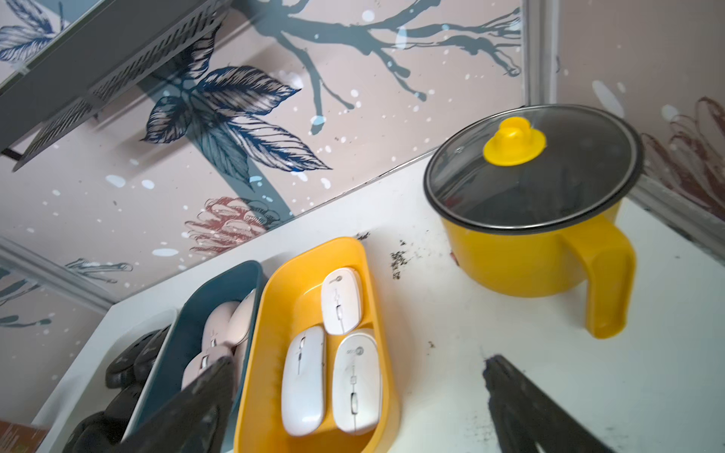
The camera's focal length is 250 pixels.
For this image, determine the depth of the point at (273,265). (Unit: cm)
51.5
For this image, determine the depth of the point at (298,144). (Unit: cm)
54.3
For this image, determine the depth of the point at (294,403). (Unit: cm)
28.5
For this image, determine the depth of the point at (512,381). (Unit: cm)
7.9
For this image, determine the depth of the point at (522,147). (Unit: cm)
22.3
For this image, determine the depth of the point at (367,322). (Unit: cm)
33.3
